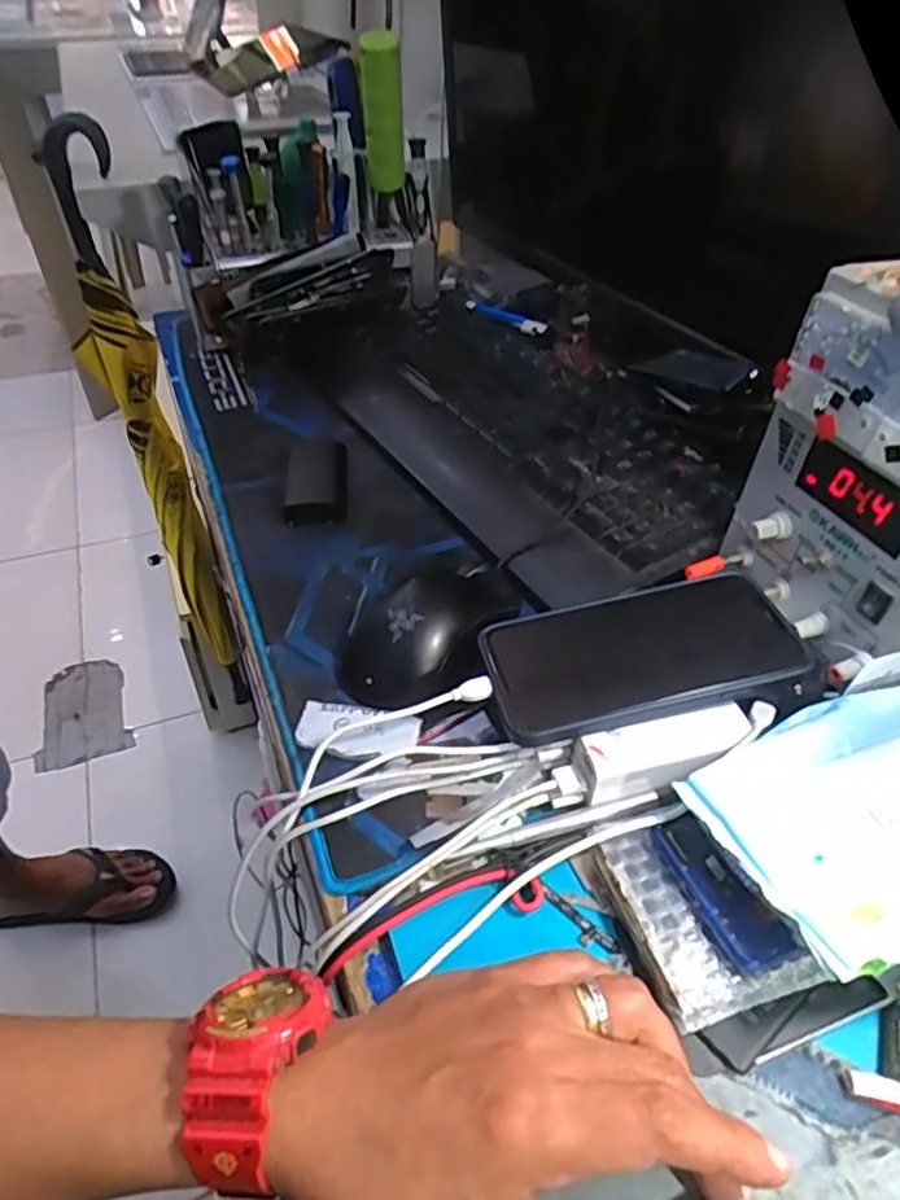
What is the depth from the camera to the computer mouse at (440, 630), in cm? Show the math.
Opposite edges: (346, 694), (508, 582)
Actual size across the line of sight ~ 11.9 cm
Size in pixels = sqrt((508 - 346)**2 + (694 - 582)**2) = 197 px
Focal length ~ 740 px
Distance = focal length * actual size / size in pixels = 740 * 11.9 / 197 = 44.7 cm
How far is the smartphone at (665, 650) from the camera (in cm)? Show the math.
Opposite edges: (492, 702), (795, 630)
Actual size across the line of sight ~ 16.3 cm
Size in pixels = sqrt((795 - 492)**2 + (702 - 630)**2) = 311 px
Distance = focal length * actual size / size in pixels = 740 * 16.3 / 311 = 38.8 cm
